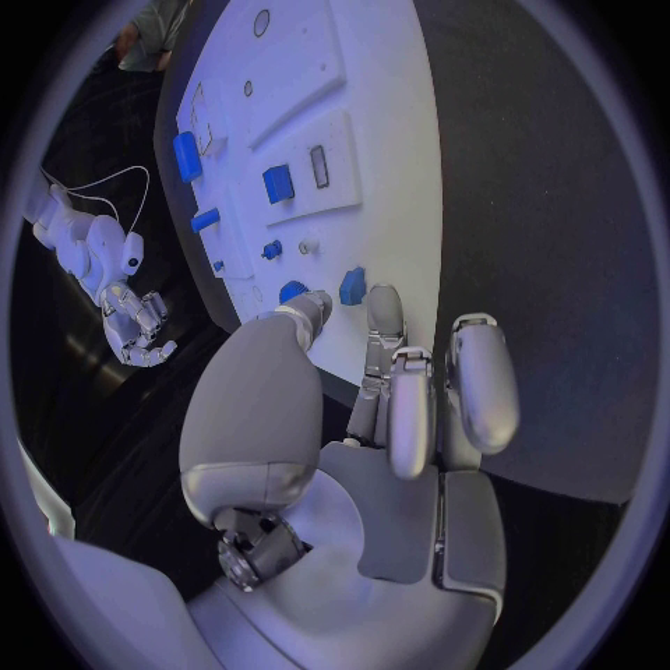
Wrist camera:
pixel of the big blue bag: not in the image
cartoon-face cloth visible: no
